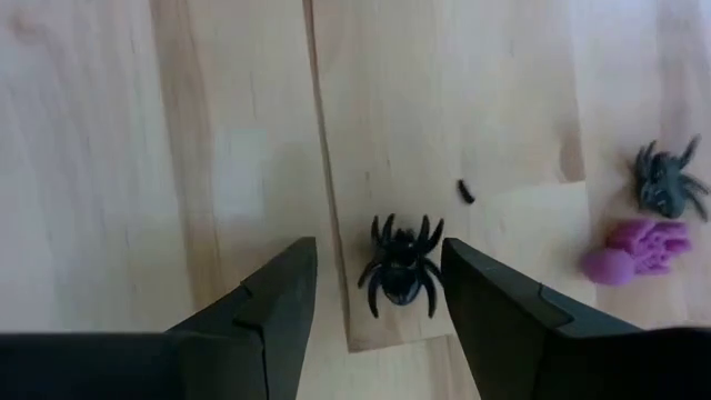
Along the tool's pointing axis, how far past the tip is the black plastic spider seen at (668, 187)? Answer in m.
0.020 meters
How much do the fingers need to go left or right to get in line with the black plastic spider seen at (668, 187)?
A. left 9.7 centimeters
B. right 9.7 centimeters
B
